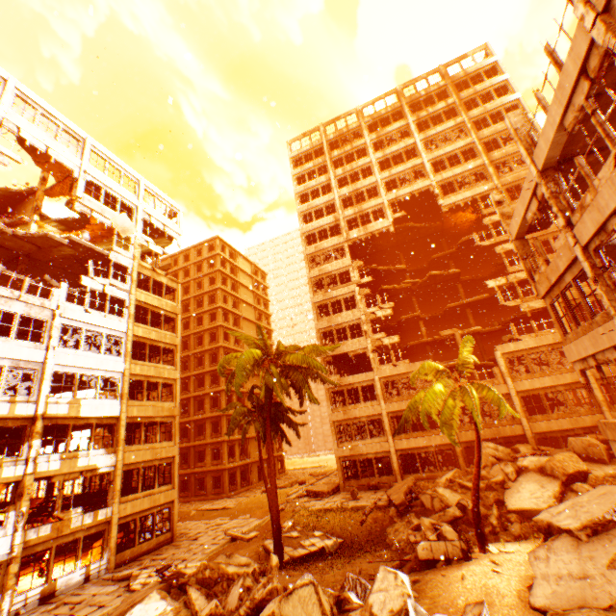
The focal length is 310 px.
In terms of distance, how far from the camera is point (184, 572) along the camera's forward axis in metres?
12.3

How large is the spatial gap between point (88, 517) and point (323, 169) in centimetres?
4008

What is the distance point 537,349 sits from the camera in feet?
78.9

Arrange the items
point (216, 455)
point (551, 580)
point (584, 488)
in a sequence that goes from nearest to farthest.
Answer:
1. point (551, 580)
2. point (584, 488)
3. point (216, 455)

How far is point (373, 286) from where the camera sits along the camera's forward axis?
39312mm

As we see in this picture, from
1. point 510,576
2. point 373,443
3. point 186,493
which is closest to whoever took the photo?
point 510,576

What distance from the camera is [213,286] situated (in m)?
46.7

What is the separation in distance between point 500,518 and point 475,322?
91.1ft

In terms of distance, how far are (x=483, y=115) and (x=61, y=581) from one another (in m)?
48.6

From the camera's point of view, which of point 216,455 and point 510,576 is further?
point 216,455

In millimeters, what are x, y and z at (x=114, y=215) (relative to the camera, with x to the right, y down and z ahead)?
(-15742, -7539, 25000)

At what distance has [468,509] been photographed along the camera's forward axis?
52.7 feet

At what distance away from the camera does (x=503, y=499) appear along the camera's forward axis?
671 inches

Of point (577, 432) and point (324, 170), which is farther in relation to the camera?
point (324, 170)

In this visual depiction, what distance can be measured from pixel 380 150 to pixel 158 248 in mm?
26601

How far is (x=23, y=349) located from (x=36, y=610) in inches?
490

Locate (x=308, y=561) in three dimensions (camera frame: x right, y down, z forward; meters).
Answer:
(0.02, 12.22, 14.84)

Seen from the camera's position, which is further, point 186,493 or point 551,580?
point 186,493

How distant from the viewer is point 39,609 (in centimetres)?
1423

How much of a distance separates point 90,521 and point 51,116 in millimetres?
27308

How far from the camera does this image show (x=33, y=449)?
52.7 feet

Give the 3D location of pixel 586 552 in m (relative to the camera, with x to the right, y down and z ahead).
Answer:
(8.01, 7.05, 8.86)

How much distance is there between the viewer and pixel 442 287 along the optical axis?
3509cm
